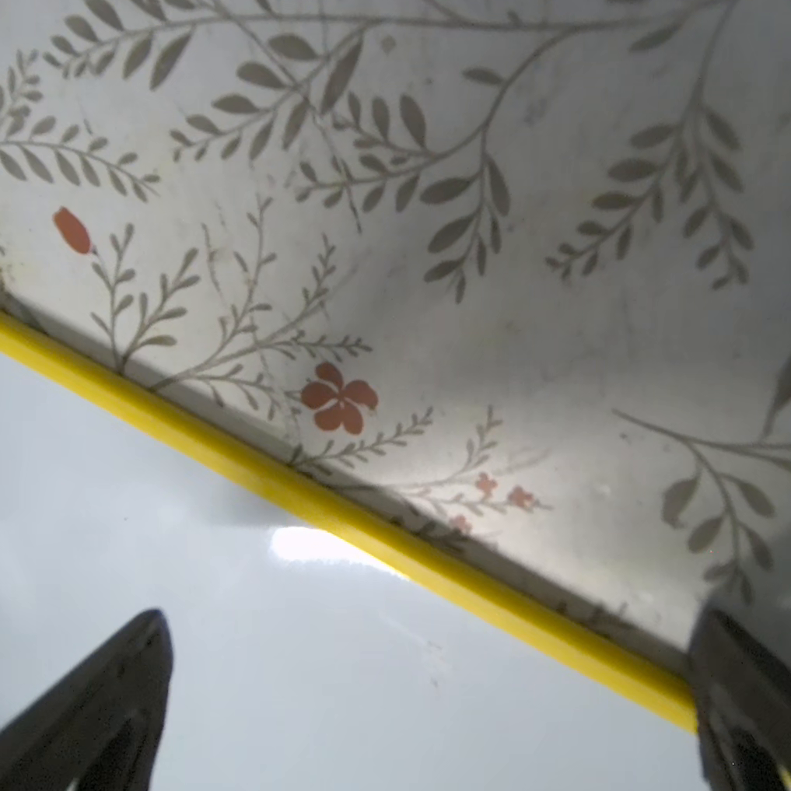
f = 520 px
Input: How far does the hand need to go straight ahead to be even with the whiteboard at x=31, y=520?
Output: Roughly 1.6 in.
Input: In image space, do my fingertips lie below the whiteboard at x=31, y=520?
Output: Yes.
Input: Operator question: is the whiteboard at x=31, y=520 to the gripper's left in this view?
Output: Yes
